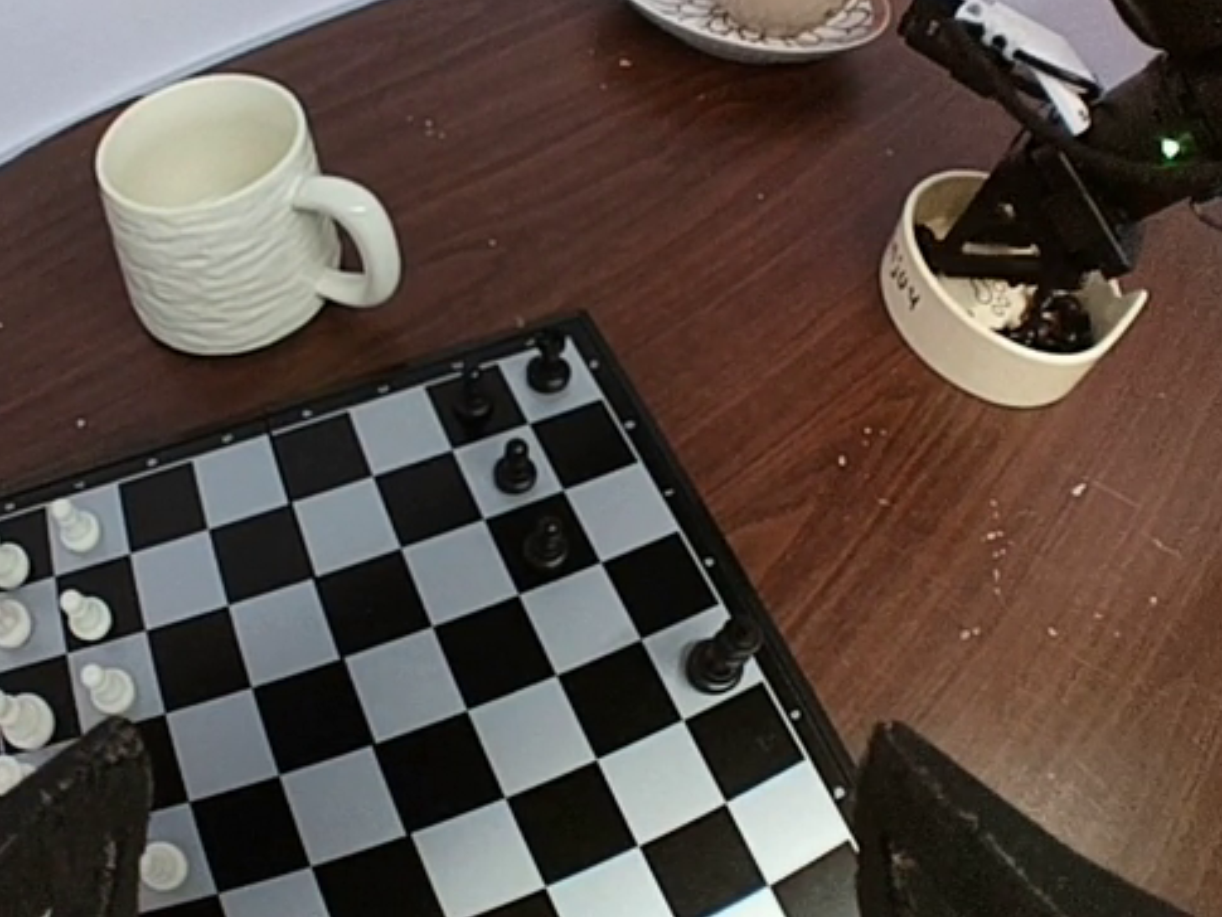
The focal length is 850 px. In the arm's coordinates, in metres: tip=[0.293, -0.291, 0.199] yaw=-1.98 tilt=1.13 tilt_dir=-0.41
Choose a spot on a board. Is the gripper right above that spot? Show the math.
Board: at (399, 721)
Going straight down, the gripper lands at: (494, 879)
Error right in the picture ≈ -0.032 m
Error up in the picture ≈ 0.051 m
Picture right, in the arm's axes = (cos(yaw), sin(yaw)) = (cos(-1.98), sin(-1.98)) = (-0.398, -0.917)
Picture up, in the arm's axes = (-sin(yaw), cos(yaw)) = (0.917, -0.398)
Move = error right × picture right + error up × picture up = -0.032 × (-0.398, -0.917) + 0.051 × (0.917, -0.398) = (0.060, 0.009) m
Goal = tip + move = (0.293, -0.291) + (0.060, 0.009) = (0.353, -0.282) m
Distance to move = √(0.060² + 0.009²) = 0.061 m
Lined up (within 0.02 m)? 0.061 ≥ 0.02, so no
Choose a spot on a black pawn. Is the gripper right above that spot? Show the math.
Black pawn: at (716, 658)
Going straight down, the gripper lands at: (494, 879)
Error right in the picture ≈ 0.069 m
Error up in the picture ≈ 0.066 m
Picture right, in the arm's axes = (cos(yaw), sin(yaw)) = (cos(-1.98), sin(-1.98)) = (-0.398, -0.917)
Picture up, in the arm's axes = (-sin(yaw), cos(yaw)) = (0.917, -0.398)
Move = error right × picture right + error up × picture up = 0.069 × (-0.398, -0.917) + 0.066 × (0.917, -0.398) = (0.033, -0.090) m
Goal = tip + move = (0.293, -0.291) + (0.033, -0.090) = (0.326, -0.381) m
Distance to move = √(0.033² + (-0.090)²) = 0.096 m
Lined up (within 0.02 m)? 0.096 ≥ 0.02, so no
